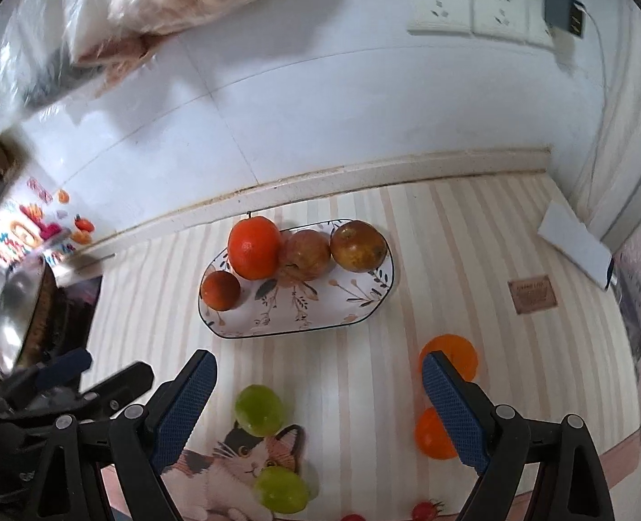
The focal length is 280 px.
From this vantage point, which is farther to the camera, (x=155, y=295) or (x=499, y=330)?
(x=155, y=295)

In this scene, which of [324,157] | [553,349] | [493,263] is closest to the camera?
[553,349]

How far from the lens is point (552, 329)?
0.867 feet

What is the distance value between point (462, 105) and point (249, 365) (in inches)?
18.83

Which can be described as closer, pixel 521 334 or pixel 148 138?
pixel 521 334

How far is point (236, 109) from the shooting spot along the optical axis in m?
0.338

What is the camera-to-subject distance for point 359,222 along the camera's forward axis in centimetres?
33.8

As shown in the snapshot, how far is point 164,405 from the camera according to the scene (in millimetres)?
70

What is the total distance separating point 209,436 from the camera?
0.296 m

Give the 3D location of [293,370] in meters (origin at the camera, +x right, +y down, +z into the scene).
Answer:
(-0.034, 0.135, 0.325)

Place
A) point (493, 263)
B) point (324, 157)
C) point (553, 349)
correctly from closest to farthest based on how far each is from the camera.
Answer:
point (553, 349) < point (493, 263) < point (324, 157)

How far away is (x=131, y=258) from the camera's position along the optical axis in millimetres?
527

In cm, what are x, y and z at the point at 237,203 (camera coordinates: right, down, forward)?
(-14.7, -10.3, 47.7)

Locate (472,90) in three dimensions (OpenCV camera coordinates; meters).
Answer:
(0.219, -0.249, 0.305)

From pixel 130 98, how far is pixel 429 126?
44.4 cm

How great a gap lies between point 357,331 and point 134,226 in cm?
51.7

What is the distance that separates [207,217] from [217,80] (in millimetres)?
270

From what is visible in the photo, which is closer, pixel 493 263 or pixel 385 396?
pixel 385 396

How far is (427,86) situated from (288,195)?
286 millimetres

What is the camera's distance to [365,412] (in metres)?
0.279

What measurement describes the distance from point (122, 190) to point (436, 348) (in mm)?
572

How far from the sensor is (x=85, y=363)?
154mm

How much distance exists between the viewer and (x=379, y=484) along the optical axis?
0.747 ft
